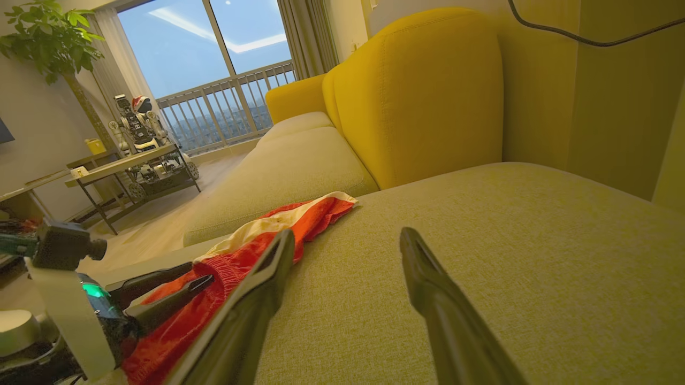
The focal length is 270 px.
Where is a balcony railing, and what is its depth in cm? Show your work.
Pixel: (215, 113)
Opposite edges: (223, 78), (241, 140)
Size in the image = √((241 − 223)² + (140 − 78)²) = 65 px
Real size ≈ 71.8 cm
Distance = focal length × real size ÷ size in the image = 270 × 71.8 ÷ 65 = 298.2 cm
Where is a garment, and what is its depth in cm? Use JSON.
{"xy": [227, 262], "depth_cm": 30.3}
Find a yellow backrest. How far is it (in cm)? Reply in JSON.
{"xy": [417, 84], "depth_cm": 52.1}
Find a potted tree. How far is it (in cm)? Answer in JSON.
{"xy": [55, 44], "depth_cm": 185.8}
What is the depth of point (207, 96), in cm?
305.0
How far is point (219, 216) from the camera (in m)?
0.722
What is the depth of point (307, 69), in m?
2.916
